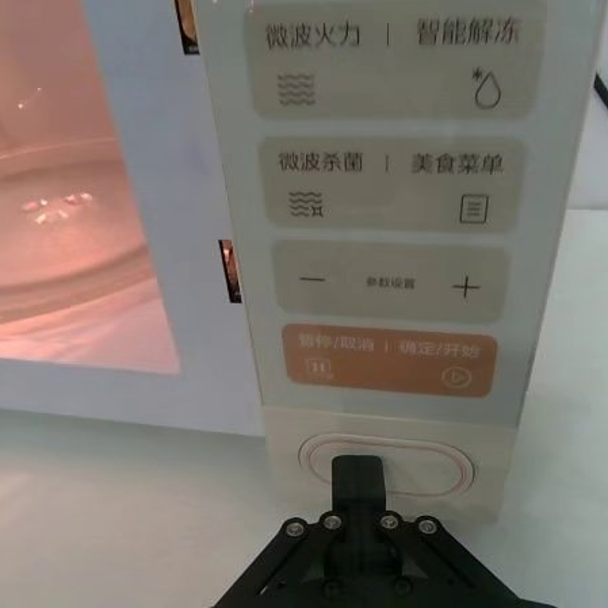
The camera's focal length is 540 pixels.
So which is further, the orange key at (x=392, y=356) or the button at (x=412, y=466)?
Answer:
The button is more distant.
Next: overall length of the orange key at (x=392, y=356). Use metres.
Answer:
It's 0.06 metres long.
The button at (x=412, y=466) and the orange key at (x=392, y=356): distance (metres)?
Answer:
It's about 0.05 metres.
